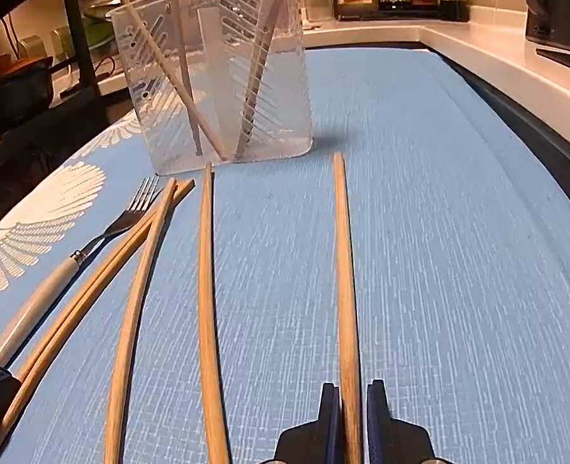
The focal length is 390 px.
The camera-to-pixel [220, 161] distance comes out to 0.324 m.
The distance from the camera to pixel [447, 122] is 0.325 m.
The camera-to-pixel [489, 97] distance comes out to 0.408 m.
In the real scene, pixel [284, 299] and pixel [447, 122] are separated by 0.249 m, point to point.
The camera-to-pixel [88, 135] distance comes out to 0.970 m.
